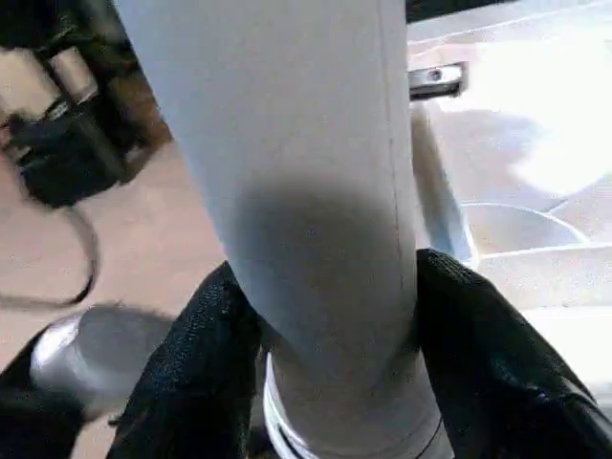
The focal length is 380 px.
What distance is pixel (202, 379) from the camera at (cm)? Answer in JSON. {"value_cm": 6.8}
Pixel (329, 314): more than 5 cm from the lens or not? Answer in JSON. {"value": true}
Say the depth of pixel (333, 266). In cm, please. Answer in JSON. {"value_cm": 7.1}
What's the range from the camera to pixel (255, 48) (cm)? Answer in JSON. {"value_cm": 5.1}
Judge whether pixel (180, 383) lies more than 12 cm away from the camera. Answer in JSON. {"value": false}
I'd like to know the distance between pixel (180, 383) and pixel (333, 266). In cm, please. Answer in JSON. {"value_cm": 3.4}
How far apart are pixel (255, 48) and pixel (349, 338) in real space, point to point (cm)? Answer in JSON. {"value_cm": 5.9}
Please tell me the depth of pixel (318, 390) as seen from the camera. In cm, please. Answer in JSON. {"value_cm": 9.4}
